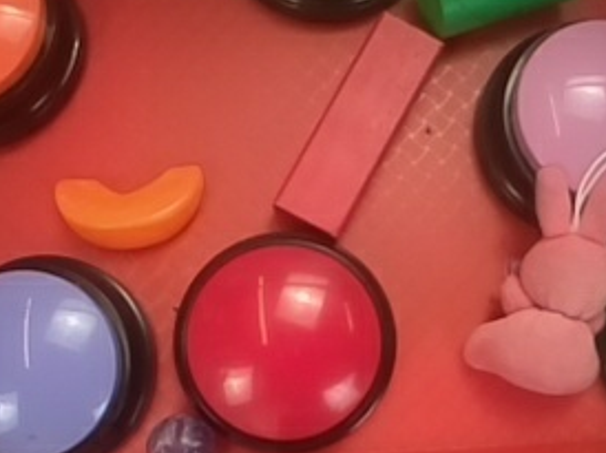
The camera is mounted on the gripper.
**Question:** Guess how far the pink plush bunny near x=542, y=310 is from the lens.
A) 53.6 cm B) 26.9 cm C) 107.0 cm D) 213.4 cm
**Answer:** B

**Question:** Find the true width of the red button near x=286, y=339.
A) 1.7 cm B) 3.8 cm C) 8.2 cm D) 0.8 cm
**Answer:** C

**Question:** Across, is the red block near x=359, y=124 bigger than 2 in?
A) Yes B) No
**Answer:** B

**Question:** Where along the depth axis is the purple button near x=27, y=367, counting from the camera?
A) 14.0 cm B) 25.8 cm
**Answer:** B

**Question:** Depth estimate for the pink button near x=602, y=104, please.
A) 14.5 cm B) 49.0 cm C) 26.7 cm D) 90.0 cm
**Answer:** C

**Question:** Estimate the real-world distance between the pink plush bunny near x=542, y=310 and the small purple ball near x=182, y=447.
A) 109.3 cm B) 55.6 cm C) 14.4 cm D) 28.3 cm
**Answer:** C

